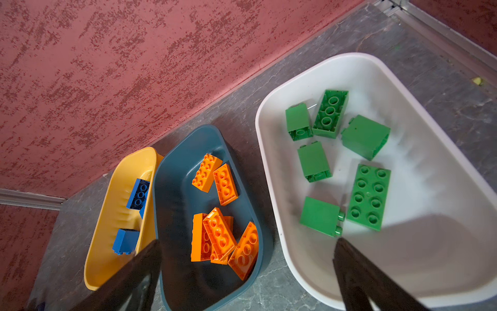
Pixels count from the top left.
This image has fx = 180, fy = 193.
Q: What's the remaining forward stroke to the white container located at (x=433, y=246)? (in cm) Answer in a sentence.
A: Looking down the gripper's axis, the fingertips are behind the white container by 4.8 cm.
Q: Determine how far the end effector tips are from the yellow tub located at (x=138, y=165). (in cm) Answer in a sentence.
A: The separation between the fingertips and the yellow tub measures 43.6 cm.
Q: Compared with the jaws, is the white container on the left or the right? Answer in a sentence.
A: Compared with the jaws, the white container is off to the right.
